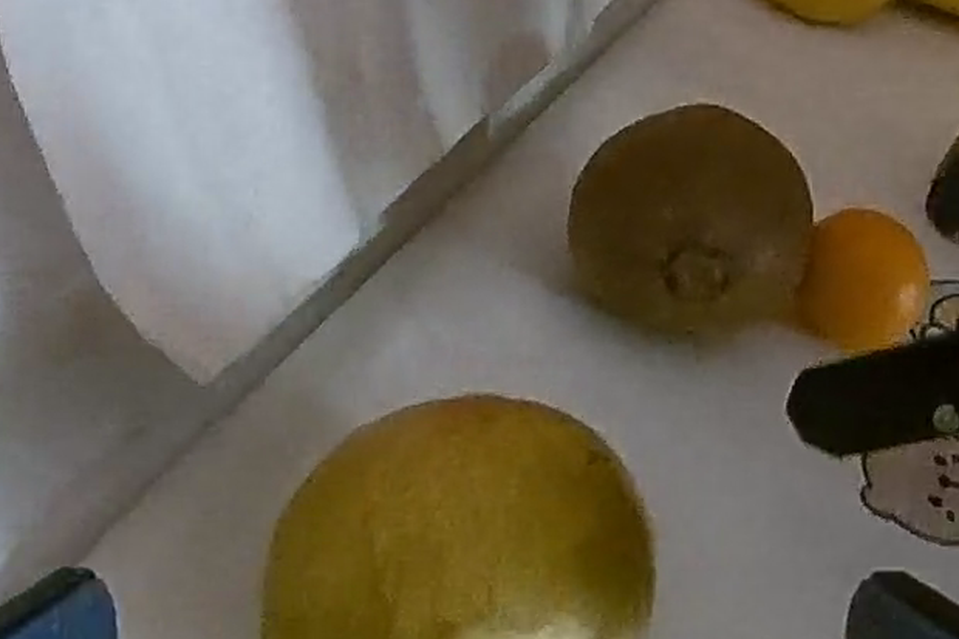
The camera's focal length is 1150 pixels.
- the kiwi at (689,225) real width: 56 millimetres
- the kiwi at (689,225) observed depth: 241 millimetres
